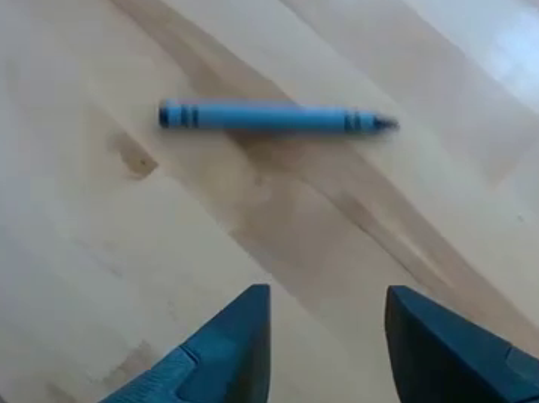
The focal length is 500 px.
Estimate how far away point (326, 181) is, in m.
0.19
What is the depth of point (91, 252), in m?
0.17
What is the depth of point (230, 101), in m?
0.19
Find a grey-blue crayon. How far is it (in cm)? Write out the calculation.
Pixel: (257, 116)
Endpoints: (159, 113), (396, 120)
Size in the image = √((396 − 159)² + (120 − 113)²) = 237 px
Actual size ≈ 9.3 cm
Distance = focal length × actual size ÷ size in the image = 500 × 9.3 ÷ 237 = 19.6 cm
